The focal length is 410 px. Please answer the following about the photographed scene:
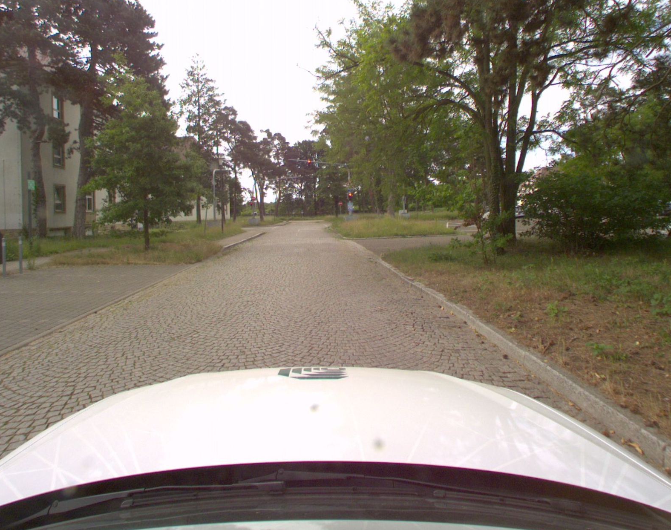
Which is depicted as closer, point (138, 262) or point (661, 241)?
point (661, 241)

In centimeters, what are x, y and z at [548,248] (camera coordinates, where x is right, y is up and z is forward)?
(599, 53, 1229)

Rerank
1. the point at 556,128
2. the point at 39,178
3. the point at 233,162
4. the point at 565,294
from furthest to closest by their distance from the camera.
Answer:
the point at 233,162 > the point at 39,178 > the point at 556,128 > the point at 565,294

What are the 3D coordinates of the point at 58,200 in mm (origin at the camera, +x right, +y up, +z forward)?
(-21488, 4910, 30047)

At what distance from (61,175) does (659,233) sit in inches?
1384

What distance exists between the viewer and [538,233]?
11.7m

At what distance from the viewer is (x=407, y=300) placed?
7.35m

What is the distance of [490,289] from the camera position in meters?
6.67

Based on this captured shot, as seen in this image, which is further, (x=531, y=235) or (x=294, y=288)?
(x=531, y=235)

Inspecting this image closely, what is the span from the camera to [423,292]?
8.01 m

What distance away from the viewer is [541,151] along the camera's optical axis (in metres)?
13.8

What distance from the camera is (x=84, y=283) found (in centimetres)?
1044

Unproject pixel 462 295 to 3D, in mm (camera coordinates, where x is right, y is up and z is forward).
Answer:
(2013, -443, 6975)

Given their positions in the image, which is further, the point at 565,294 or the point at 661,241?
the point at 661,241

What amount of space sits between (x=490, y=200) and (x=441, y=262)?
1.83 meters

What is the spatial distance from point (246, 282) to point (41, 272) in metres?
7.73

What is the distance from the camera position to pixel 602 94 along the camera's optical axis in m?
8.49

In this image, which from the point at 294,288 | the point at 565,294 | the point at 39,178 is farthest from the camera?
the point at 39,178

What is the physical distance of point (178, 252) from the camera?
14994 millimetres

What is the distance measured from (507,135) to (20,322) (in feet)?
41.5

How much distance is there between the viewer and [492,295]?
21.0 ft

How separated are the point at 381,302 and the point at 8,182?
29155 millimetres

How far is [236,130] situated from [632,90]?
54220 millimetres
